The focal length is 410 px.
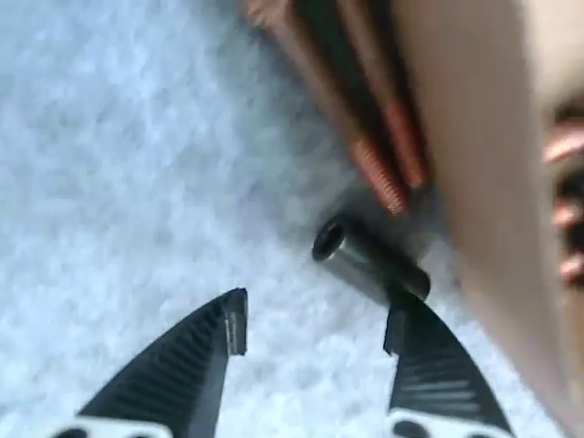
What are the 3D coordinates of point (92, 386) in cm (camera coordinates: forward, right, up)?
(15.3, -7.7, -6.2)

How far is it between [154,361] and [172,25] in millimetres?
82

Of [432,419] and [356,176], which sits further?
[356,176]

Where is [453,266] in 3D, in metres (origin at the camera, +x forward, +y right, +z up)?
(0.135, 0.051, -0.016)

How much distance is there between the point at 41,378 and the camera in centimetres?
15.2

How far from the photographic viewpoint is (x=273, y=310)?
0.141 m

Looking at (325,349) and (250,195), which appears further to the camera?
(325,349)

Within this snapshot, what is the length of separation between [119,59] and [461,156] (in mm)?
89

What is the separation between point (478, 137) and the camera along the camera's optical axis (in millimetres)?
73

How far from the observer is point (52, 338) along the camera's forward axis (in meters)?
0.144

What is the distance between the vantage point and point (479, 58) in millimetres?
61

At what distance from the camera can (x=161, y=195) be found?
12.4 cm

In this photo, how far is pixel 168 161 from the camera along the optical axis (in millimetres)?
120

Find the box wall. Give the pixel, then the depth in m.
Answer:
(493, 182), 0.073 m

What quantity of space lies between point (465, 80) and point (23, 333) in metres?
0.157

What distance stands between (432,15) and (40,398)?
0.180 metres

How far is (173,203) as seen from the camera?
125mm

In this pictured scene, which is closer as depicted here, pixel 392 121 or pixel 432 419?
pixel 432 419
